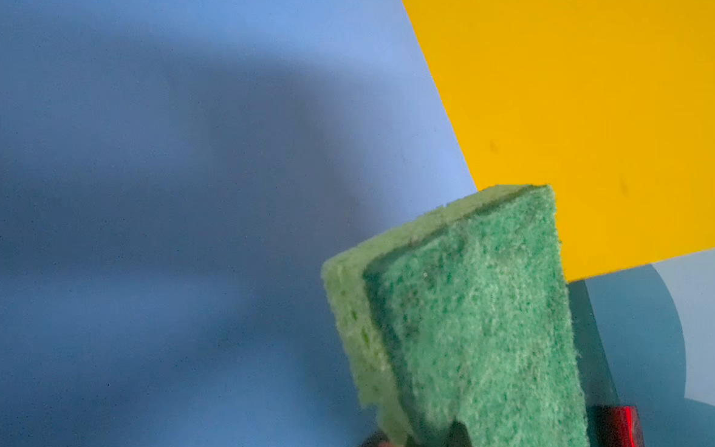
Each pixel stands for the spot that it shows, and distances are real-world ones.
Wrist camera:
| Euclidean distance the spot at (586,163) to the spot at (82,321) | 0.189 m |
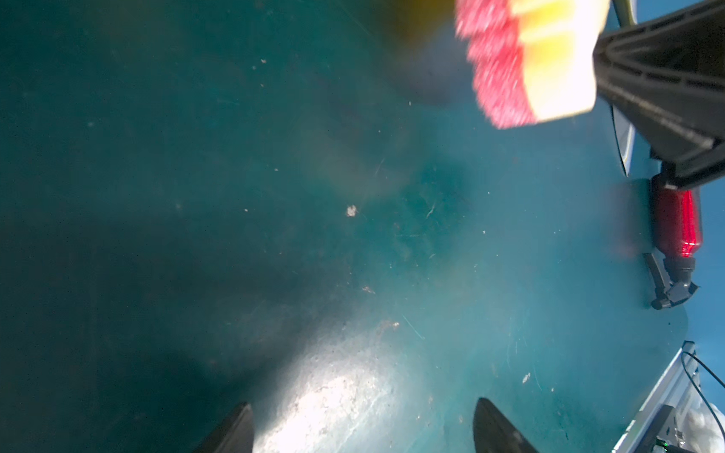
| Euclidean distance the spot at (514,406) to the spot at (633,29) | 0.223 m |
